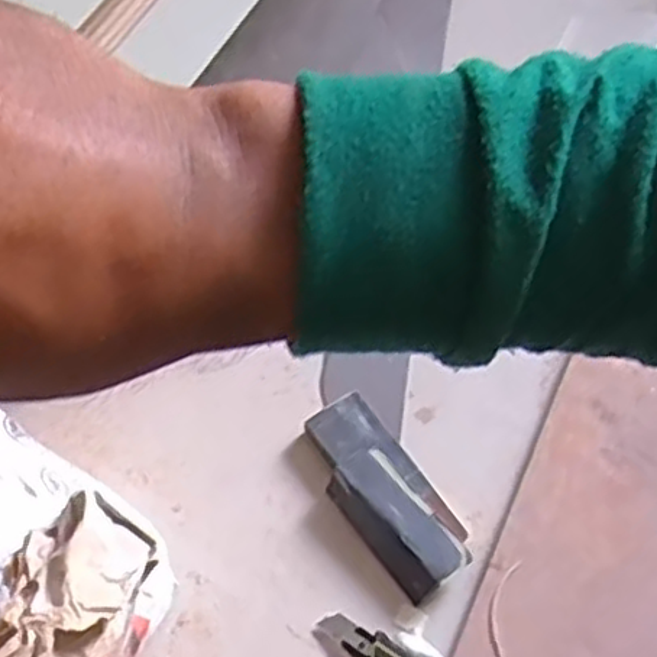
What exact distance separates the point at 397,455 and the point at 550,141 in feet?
1.75

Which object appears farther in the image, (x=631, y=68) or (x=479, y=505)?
(x=479, y=505)

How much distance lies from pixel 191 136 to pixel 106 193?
0.03 meters

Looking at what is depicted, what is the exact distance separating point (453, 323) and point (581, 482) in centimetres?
55.5

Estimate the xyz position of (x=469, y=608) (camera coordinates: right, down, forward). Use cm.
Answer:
(10.5, 20.7, 65.9)

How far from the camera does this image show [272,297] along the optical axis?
0.20m

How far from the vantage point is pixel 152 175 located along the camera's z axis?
0.19m

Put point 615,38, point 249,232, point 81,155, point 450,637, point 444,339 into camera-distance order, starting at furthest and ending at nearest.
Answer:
1. point 615,38
2. point 450,637
3. point 444,339
4. point 249,232
5. point 81,155

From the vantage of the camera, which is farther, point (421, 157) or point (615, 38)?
point (615, 38)

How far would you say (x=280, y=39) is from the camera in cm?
93.6

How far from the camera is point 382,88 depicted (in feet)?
0.68

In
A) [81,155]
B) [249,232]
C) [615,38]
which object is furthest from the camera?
[615,38]

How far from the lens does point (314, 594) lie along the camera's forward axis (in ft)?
2.22

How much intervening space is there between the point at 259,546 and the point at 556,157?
546mm

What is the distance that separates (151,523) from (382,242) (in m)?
0.55

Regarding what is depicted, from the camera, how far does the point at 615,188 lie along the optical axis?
0.671 feet

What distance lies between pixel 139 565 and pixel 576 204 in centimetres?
31.4

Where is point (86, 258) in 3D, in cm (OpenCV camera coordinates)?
(-4.5, -1.3, 17.2)

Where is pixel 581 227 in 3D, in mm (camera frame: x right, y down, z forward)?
(57, -23, 205)

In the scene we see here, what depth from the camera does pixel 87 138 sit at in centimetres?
17.6

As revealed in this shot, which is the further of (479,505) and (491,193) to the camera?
(479,505)

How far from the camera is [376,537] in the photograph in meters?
0.69

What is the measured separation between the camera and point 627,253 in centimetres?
21.0
